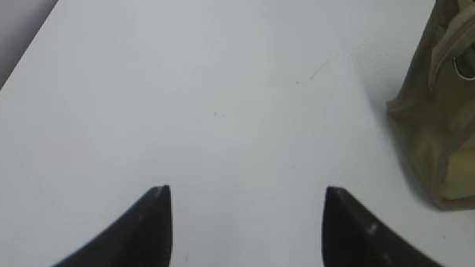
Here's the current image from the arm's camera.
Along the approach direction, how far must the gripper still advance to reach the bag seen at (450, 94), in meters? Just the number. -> 0.271
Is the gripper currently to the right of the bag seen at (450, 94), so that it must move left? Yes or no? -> No.
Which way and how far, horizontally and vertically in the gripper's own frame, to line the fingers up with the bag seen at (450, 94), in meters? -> right: 0.207 and down: 0.046
